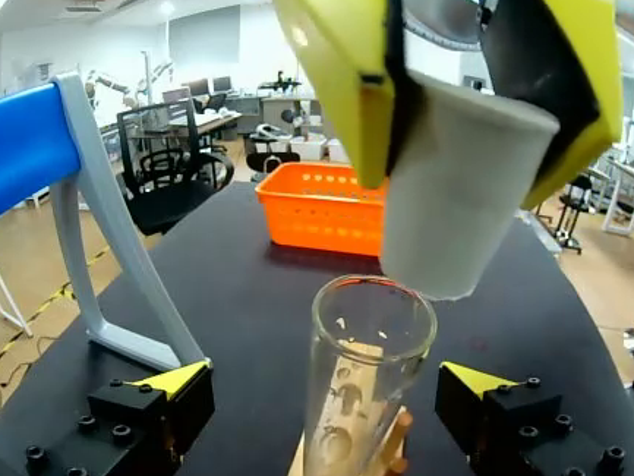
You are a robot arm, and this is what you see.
Q: distance between point (306, 233) and point (160, 210)?
Options: 74.1cm | 31.7cm | 113.4cm | 48.5cm

113.4cm

Point (583, 273) nearer to the lens than point (306, 233)?
Options: No | Yes

No

Under 330cm from the camera, point (160, 210)?
Options: Yes | No

Yes

